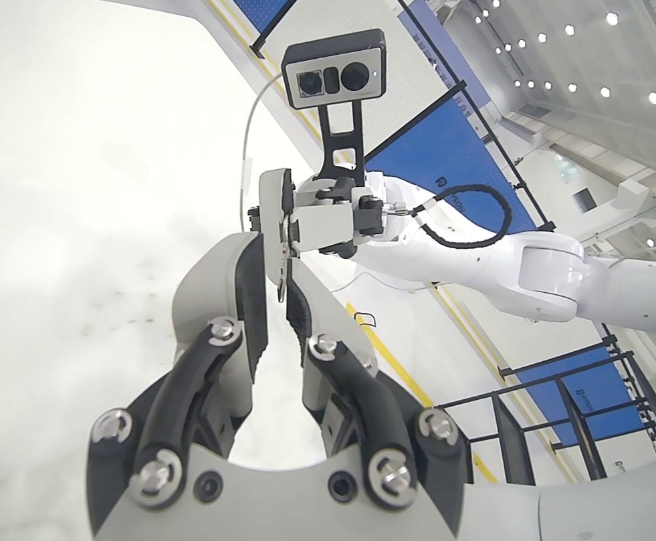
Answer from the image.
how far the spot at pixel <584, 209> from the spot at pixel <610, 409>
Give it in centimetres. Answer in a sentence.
Taking depth into account, the spot at pixel <584, 209> and the spot at pixel <610, 409> are 374.0 centimetres apart.

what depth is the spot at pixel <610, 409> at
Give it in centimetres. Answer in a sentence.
The camera sees the spot at pixel <610, 409> at a depth of 191.6 centimetres.

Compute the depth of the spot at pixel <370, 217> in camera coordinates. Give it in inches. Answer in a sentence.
From where the picture was taken, the spot at pixel <370, 217> is about 7.7 inches away.

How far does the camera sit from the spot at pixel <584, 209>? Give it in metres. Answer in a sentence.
Looking through the camera, the spot at pixel <584, 209> is about 4.691 metres away.

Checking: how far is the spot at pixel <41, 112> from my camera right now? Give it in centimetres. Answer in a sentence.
The z-distance from the camera to the spot at pixel <41, 112> is 24.4 centimetres.

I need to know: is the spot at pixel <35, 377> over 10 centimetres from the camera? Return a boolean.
true

